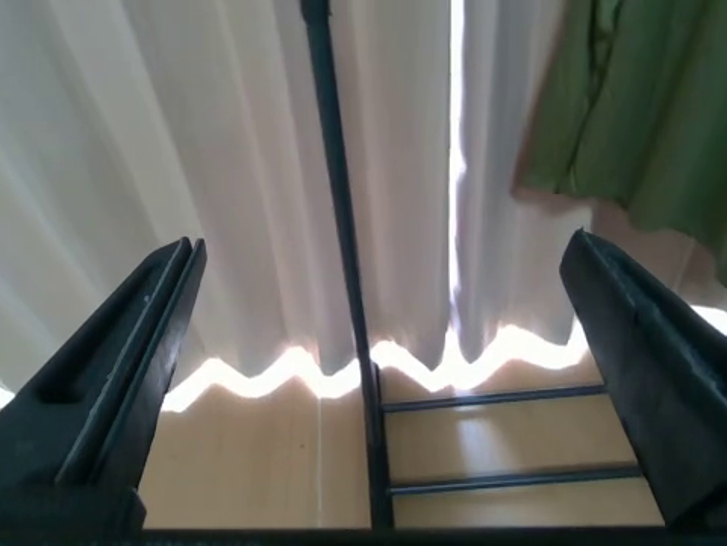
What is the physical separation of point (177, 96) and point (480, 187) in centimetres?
44.2

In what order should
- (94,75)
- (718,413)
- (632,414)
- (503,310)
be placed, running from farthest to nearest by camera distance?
(503,310) → (94,75) → (632,414) → (718,413)

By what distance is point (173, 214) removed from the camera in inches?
30.25

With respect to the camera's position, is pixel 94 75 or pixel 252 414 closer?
pixel 94 75

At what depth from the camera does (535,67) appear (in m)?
0.66

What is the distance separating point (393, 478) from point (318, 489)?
13.5 centimetres

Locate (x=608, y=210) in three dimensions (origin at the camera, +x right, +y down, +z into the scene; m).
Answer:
(0.372, -0.097, 0.776)

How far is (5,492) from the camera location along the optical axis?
0.08 meters

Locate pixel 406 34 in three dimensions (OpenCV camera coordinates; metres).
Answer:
(0.053, -0.298, 0.626)

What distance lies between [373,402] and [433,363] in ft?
0.81

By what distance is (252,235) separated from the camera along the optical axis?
82.5cm

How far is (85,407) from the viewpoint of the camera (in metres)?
0.10

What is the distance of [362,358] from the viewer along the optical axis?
75.7cm

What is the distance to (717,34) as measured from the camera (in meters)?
0.50

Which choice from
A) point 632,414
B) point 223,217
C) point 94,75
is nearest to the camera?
point 632,414

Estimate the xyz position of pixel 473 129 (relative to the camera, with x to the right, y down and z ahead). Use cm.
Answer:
(15.0, -19.7, 69.3)

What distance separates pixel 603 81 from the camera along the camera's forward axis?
1.989 ft

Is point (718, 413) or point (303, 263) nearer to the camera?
point (718, 413)

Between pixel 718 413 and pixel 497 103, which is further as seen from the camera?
pixel 497 103

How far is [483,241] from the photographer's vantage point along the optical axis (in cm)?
83.6

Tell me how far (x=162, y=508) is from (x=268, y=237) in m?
0.55

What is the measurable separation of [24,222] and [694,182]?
0.92 metres

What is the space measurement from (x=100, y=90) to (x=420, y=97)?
16.44 inches
